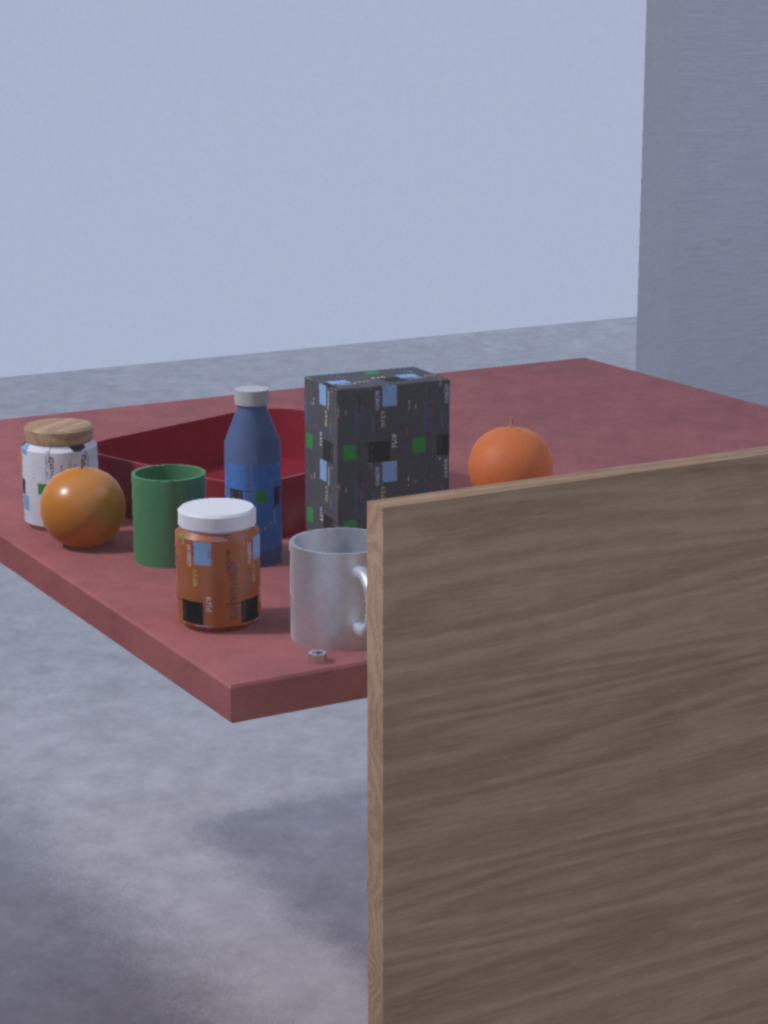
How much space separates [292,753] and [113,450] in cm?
131.2

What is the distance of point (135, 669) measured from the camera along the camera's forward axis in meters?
3.741

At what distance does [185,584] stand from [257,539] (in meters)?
0.067

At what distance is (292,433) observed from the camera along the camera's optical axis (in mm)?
2252

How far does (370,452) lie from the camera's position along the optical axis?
1.751m

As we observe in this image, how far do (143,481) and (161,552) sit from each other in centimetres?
6.5

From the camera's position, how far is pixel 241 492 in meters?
1.836

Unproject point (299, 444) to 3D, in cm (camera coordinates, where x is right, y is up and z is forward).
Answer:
(-9.1, 7.3, 225.0)

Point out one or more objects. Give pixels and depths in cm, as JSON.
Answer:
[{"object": "bottle", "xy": [256, 467], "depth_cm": 182.9}]

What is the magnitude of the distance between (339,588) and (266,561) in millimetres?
253

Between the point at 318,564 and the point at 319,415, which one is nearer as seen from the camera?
the point at 318,564

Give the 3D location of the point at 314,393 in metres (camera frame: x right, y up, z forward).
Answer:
(-0.059, 0.100, 1.767)

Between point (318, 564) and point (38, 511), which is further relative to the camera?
point (38, 511)

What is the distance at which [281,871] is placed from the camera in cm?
289.7

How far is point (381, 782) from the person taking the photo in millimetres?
1331

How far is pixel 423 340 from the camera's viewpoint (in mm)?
7114

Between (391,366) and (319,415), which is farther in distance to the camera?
(391,366)

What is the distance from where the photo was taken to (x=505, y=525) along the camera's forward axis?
4.375ft
